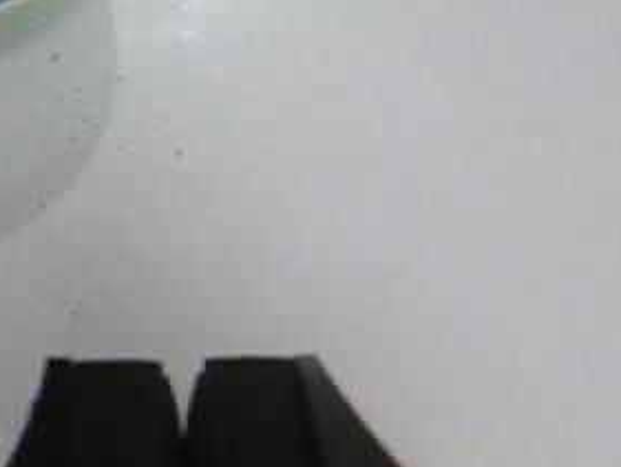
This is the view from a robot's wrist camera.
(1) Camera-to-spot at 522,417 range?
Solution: Somewhere near 33.9 centimetres.
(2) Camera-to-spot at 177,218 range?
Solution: Roughly 34.0 centimetres from the viewpoint.
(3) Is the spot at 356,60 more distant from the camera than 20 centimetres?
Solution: yes
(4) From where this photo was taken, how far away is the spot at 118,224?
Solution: It's roughly 33.6 centimetres from the lens.
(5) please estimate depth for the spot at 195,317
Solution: Its depth is about 33.1 centimetres.
